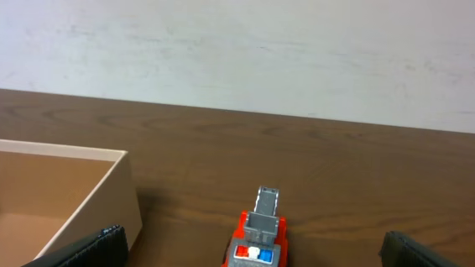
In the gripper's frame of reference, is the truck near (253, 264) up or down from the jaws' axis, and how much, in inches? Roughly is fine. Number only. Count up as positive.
-4

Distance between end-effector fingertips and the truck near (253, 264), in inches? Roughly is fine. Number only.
5

